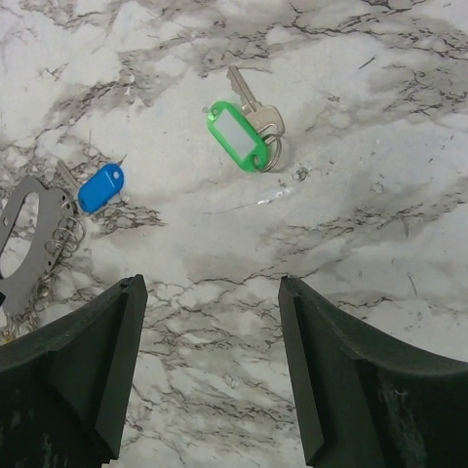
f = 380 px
> If you cropped inward from the right edge of this photo, which would be cut off first, the blue key near [106, 182] or the green key near [229, 127]?
The green key
> For someone standing across from the camera and looking straight back at it, is the green key near [229, 127] to the right or left of the blue key near [106, 182]?
Left
